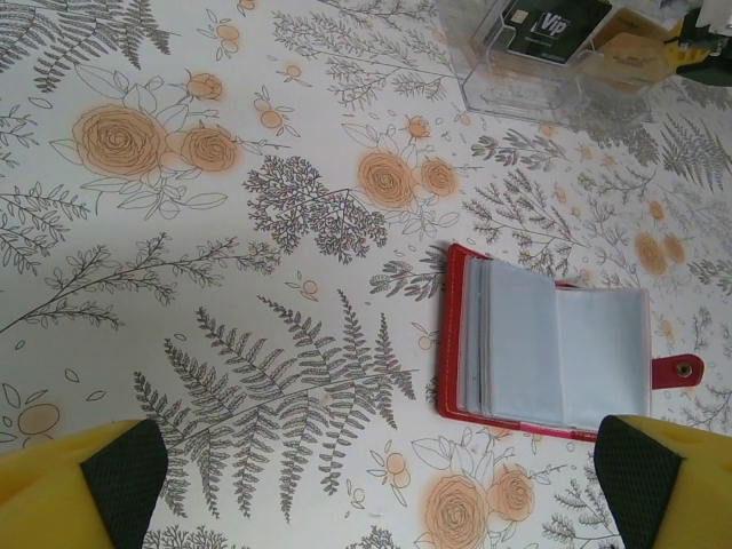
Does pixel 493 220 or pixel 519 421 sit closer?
pixel 519 421

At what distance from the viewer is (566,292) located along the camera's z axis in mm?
304

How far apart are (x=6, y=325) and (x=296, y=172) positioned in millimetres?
152

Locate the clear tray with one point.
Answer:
(516,86)

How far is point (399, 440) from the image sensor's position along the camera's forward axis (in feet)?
0.753

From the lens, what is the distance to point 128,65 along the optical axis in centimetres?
22.9

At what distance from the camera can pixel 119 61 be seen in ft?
0.749

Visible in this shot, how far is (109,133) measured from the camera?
0.214 metres

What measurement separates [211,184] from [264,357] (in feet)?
0.305

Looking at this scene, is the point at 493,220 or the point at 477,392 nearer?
the point at 477,392

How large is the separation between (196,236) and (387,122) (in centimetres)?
15.0

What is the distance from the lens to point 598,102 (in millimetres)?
430

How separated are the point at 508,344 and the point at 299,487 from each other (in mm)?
141

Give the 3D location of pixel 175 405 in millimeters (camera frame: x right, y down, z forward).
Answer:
(-83, 56, 190)

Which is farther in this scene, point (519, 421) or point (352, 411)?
point (519, 421)

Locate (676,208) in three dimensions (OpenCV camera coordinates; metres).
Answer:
(0.301, -0.065, 0.433)

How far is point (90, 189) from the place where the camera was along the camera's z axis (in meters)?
0.202

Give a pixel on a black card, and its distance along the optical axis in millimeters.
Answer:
(556, 25), 333 millimeters

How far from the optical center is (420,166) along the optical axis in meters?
0.298

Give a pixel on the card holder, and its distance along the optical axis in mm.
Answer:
[561, 355], 283 mm
